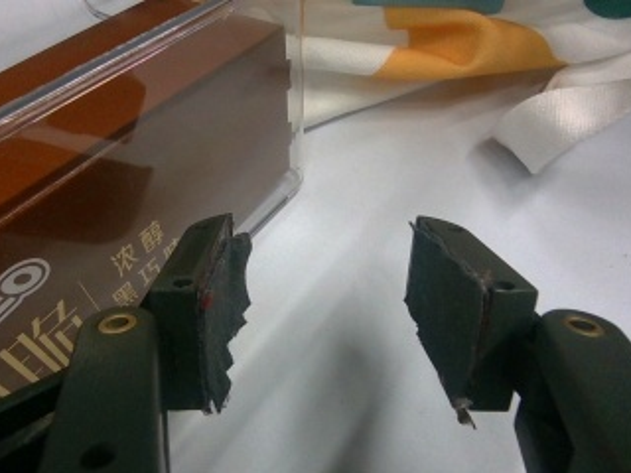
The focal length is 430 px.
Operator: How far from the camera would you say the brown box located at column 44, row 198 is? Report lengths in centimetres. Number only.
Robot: 7.8
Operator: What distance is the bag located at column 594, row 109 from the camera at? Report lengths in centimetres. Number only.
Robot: 13.1
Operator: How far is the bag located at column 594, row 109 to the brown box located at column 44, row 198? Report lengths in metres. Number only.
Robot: 0.146
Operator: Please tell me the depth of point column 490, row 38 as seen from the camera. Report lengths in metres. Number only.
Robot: 0.166
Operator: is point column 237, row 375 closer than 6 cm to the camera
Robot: No.
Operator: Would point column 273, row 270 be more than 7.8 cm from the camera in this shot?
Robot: Yes.
